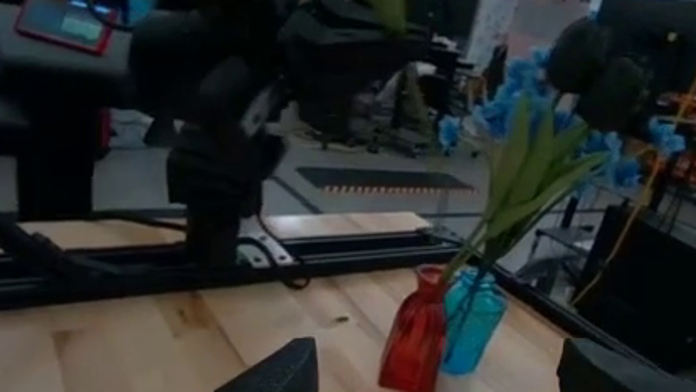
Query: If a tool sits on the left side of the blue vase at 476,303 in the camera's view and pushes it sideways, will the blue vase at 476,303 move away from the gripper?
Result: yes
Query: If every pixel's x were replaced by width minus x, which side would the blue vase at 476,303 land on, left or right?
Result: left
